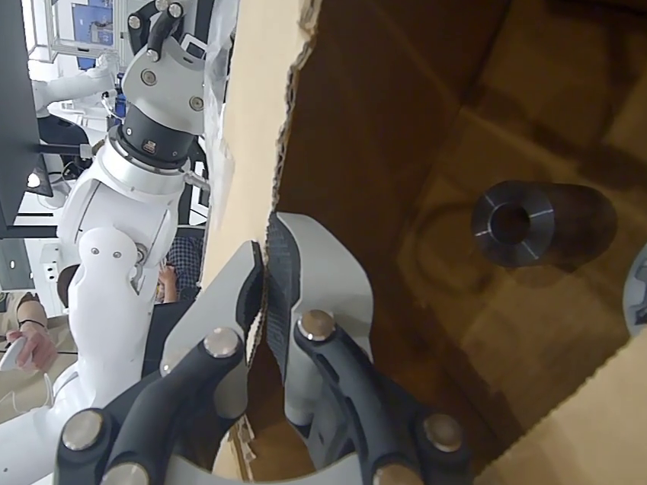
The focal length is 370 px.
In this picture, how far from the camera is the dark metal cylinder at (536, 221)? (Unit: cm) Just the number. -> 15.1
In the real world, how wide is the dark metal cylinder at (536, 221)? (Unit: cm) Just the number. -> 3.6
